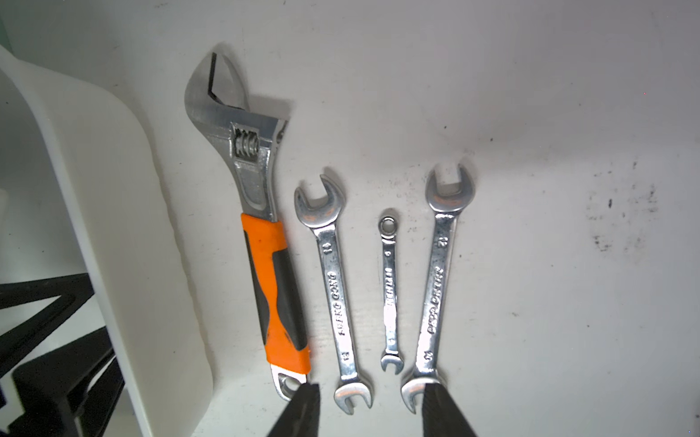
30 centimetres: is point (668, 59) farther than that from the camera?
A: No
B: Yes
A
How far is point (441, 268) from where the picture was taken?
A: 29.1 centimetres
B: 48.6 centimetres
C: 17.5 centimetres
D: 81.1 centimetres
C
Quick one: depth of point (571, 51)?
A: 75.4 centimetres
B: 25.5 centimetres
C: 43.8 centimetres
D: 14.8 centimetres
D
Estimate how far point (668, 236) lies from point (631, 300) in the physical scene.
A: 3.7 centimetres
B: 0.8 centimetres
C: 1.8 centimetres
A
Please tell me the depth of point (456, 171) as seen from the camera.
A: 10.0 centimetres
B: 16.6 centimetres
B
